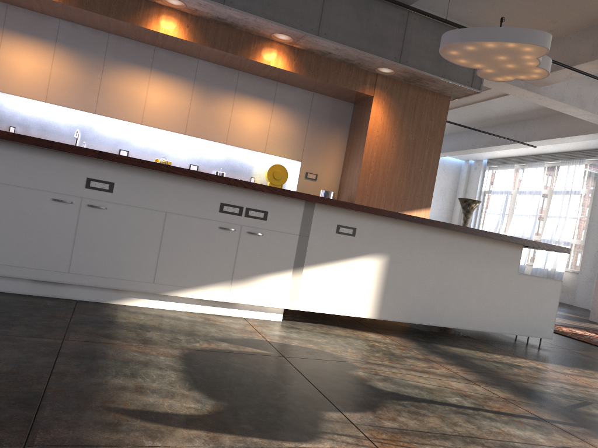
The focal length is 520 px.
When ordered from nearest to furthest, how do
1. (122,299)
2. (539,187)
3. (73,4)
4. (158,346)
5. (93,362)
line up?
(93,362) → (158,346) → (122,299) → (73,4) → (539,187)

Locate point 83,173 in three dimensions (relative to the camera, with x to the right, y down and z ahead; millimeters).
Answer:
(-1490, -387, 3239)

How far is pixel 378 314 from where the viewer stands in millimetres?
4092

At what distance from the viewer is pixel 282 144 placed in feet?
21.2

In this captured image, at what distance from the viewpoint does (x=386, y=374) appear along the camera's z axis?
2.86 m

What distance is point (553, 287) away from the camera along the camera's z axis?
15.6 feet

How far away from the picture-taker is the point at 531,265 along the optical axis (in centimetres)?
1449

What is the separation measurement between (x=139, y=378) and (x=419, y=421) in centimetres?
116

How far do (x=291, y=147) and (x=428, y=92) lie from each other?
1.87 m

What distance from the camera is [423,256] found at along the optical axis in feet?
13.8

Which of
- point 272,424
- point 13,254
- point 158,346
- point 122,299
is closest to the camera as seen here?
point 272,424

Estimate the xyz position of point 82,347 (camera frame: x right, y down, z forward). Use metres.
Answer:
(-1.08, 0.51, 2.35)

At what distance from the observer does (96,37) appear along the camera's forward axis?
5.60 meters

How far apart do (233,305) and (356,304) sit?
95 cm

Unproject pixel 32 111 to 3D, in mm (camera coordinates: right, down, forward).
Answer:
(-3142, -1353, 5628)

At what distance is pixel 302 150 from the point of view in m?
6.55

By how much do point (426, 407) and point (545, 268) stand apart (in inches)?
497

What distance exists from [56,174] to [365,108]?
408cm

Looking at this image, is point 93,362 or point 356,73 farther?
point 356,73

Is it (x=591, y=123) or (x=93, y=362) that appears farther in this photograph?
(x=591, y=123)

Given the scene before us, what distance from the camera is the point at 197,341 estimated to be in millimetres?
2836

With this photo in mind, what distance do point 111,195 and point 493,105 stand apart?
9.38 m

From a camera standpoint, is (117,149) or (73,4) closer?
(73,4)
